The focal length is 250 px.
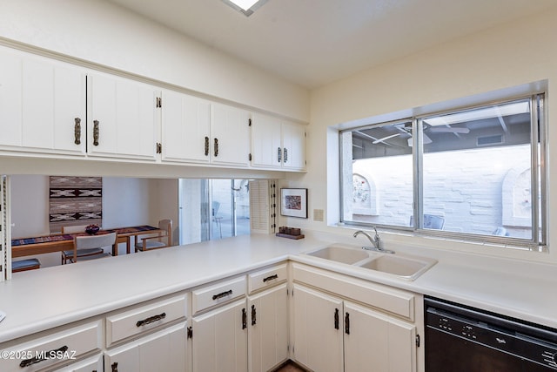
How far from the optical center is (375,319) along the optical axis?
4.91ft

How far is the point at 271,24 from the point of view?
1576mm

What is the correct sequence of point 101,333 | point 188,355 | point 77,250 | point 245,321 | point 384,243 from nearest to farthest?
1. point 101,333
2. point 188,355
3. point 245,321
4. point 384,243
5. point 77,250

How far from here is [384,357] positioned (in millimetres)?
1462

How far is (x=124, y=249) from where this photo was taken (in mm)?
3430

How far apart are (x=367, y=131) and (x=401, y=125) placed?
33cm

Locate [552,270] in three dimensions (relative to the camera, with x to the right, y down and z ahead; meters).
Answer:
(1.55, 0.48, 1.41)

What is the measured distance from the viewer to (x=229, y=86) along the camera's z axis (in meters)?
1.93

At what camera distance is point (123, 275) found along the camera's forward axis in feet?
4.82

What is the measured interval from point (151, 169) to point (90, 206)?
249 centimetres

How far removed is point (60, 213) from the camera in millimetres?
3412

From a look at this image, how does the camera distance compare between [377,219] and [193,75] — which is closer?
[193,75]

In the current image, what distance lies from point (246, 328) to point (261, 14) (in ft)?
6.50

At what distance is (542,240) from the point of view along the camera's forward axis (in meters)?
1.57

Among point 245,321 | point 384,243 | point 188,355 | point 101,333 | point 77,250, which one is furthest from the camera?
point 77,250

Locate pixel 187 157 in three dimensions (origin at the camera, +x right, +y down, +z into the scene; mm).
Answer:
(-629, -199, 1719)

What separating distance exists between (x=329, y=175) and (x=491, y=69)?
140 cm

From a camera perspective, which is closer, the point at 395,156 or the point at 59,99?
the point at 59,99

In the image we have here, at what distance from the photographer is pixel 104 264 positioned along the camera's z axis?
1670mm

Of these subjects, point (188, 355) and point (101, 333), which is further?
point (188, 355)

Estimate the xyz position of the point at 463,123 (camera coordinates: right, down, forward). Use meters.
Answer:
(1.42, -0.48, 1.90)

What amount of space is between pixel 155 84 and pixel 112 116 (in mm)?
343

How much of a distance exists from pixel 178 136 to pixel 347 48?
54.1 inches
